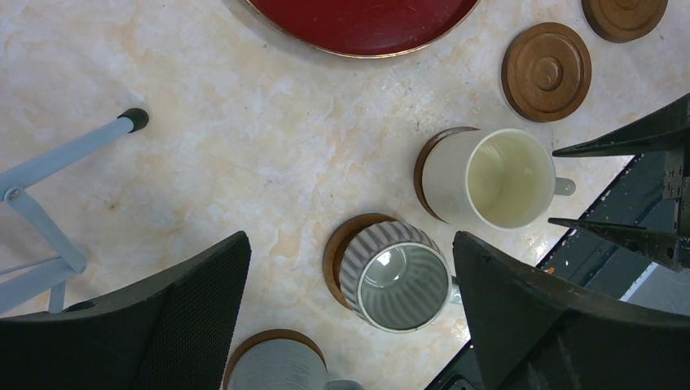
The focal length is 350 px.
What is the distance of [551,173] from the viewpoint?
12.23 inches

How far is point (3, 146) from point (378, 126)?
0.349 m

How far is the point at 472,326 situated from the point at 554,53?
1.280ft

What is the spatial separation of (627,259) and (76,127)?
0.639m

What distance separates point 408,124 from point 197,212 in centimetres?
23.7

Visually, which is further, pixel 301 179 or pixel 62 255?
pixel 301 179

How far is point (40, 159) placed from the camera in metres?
0.220

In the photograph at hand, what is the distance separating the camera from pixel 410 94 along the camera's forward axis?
378 mm

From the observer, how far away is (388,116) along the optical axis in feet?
1.235

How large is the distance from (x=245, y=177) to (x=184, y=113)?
0.083 metres

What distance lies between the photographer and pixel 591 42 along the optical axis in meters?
0.408

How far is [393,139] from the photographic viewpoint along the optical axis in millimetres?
380

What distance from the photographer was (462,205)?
0.308 meters

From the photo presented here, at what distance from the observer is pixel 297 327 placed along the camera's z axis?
0.383m

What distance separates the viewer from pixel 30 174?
0.210m

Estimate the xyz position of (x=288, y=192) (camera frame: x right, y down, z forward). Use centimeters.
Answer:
(-5.8, -0.3, 36.7)

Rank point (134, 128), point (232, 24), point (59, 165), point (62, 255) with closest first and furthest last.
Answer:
1. point (59, 165)
2. point (62, 255)
3. point (134, 128)
4. point (232, 24)

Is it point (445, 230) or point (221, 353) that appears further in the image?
point (445, 230)

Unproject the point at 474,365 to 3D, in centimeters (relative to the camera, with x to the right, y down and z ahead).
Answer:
(15.8, 20.9, 42.4)

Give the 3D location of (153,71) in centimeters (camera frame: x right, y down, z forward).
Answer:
(-18.1, -11.7, 33.4)

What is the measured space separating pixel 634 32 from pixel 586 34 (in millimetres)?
56

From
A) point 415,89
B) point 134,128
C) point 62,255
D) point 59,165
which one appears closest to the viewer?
point 59,165

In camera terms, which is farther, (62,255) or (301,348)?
(301,348)
